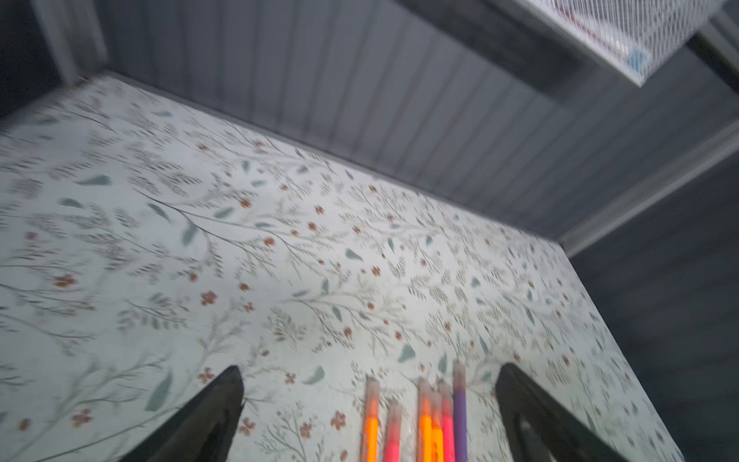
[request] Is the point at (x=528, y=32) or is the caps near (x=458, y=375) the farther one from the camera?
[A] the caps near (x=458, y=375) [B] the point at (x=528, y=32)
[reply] B
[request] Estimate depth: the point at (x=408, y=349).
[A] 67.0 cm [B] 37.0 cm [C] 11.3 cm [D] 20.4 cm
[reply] B
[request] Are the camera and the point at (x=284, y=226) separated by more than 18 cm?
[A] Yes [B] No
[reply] A
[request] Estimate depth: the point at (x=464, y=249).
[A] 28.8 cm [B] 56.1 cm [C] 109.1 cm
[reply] B
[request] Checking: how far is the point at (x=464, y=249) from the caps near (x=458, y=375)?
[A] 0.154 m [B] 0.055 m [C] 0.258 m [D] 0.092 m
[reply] C
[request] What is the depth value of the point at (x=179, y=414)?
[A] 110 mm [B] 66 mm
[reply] B
